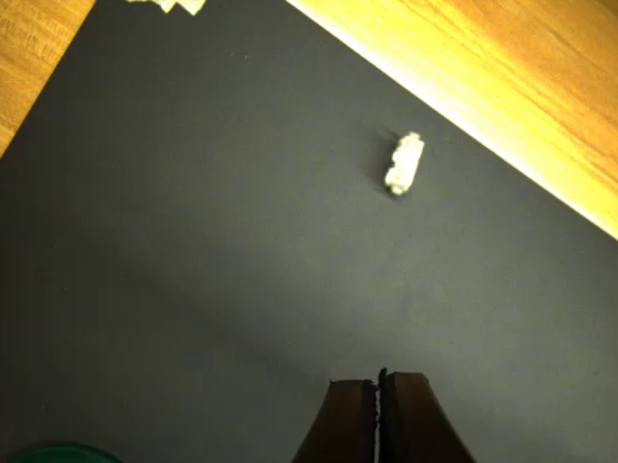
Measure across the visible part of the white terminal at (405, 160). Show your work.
Real span ≈ 2.7 cm
Endpoints: (394, 194), (414, 134)
Span in pixels = √((414 − 394)² + (194 − 134)²) = 63 px
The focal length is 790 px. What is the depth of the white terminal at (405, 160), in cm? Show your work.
Depth = focal length × real span ÷ span in pixels = 790 × 2.7 ÷ 63 = 33.9 cm
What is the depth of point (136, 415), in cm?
34.6
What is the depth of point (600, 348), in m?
0.374
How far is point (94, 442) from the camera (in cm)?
34.5
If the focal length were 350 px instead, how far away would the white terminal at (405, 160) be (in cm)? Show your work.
Depth = focal length × real span ÷ span in pixels = 350 × 2.7 ÷ 63 = 15.0 cm
